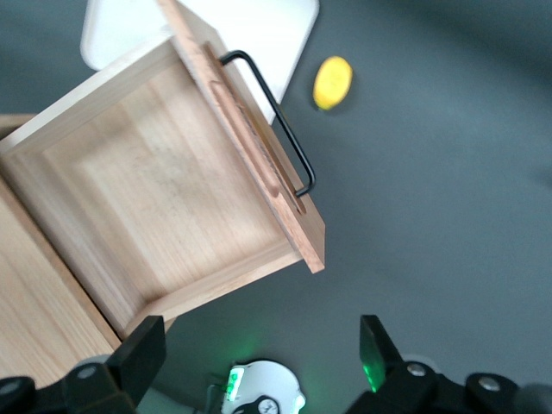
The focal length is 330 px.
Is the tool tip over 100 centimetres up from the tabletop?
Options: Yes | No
No
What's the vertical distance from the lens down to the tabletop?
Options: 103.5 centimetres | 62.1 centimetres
62.1 centimetres
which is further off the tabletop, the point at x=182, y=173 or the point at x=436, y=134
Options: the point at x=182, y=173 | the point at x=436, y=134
the point at x=182, y=173
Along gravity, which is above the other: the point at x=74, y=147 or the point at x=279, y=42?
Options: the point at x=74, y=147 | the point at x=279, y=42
the point at x=74, y=147
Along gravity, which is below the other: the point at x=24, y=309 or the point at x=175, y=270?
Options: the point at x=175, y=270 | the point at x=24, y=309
the point at x=175, y=270
